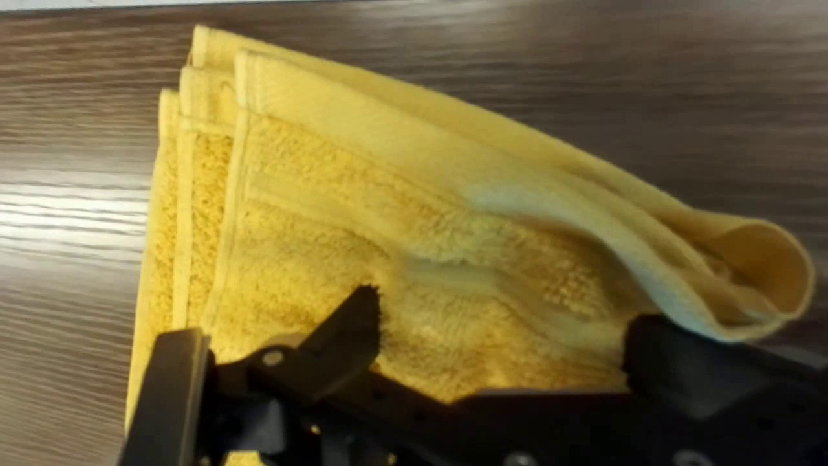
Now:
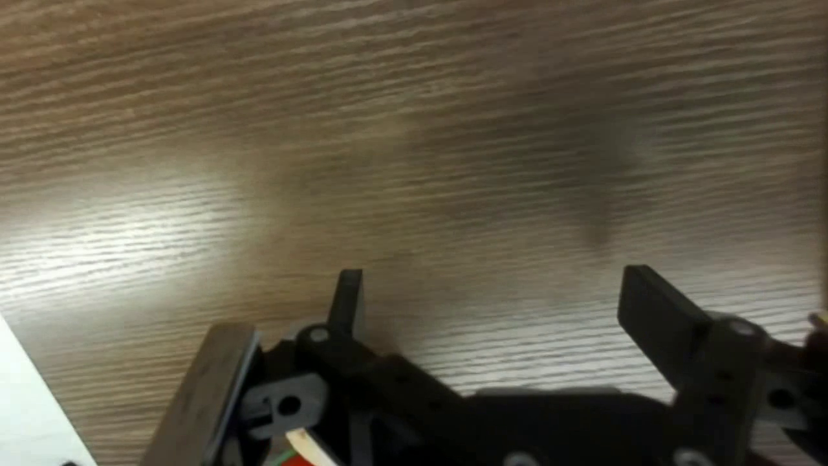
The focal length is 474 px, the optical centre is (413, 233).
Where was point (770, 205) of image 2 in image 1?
out of view
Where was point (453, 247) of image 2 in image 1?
out of view
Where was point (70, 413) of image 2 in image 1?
out of view
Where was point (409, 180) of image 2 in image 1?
out of view
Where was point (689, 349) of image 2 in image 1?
on the gripper
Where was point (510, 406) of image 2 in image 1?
on the gripper
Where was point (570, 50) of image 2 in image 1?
out of view
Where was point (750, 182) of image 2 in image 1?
out of view
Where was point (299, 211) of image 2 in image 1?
out of view
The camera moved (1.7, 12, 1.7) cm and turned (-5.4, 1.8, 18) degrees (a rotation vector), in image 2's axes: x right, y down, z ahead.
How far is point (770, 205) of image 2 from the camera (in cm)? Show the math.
Same point in image 1: out of view, so can't triangulate
Depth: about 15.9 cm
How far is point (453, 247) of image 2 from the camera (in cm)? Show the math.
Same point in image 1: out of view, so can't triangulate
Depth: about 18.0 cm
